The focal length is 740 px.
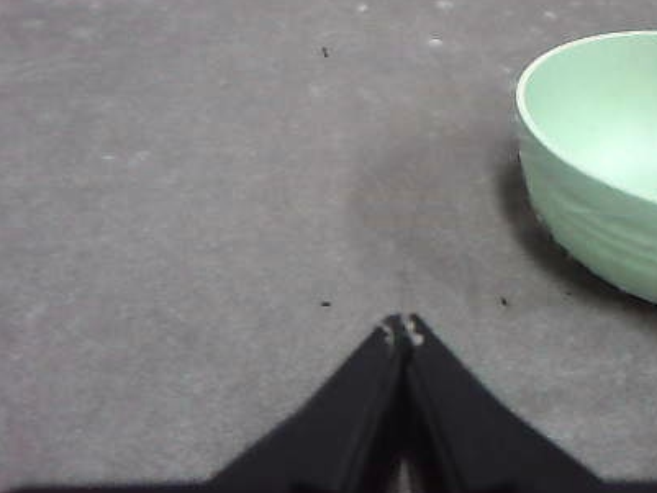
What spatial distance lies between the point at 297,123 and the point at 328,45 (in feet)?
0.37

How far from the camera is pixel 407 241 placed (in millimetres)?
341

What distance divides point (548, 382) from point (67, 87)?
13.81 inches

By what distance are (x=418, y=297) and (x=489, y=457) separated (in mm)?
229

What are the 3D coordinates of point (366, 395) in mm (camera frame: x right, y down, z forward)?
(5, 20, 100)

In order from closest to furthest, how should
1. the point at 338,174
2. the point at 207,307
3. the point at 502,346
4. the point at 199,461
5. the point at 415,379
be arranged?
1. the point at 415,379
2. the point at 199,461
3. the point at 502,346
4. the point at 207,307
5. the point at 338,174

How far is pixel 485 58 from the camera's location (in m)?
0.49

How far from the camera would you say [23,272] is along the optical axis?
338mm

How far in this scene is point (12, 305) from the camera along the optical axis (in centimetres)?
32.2

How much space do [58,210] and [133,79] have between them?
14.1 cm

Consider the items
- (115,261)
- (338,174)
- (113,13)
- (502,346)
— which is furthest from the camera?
(113,13)

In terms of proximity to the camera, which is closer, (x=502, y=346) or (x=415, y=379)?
(x=415, y=379)

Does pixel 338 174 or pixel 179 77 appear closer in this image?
pixel 338 174

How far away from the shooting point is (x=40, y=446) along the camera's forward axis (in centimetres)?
26.6

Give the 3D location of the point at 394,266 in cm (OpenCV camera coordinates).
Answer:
(2.9, 0.9, 32.8)

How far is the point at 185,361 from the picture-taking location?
29.2cm

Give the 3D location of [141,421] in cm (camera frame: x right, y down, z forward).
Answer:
(-6.4, 6.0, 27.1)

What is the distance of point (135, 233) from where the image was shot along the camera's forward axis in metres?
0.35

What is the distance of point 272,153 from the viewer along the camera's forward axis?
1.333 ft

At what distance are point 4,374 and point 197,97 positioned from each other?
22.0cm

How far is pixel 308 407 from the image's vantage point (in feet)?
0.32

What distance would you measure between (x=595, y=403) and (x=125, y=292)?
0.634 ft

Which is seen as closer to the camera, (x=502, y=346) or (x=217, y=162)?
(x=502, y=346)
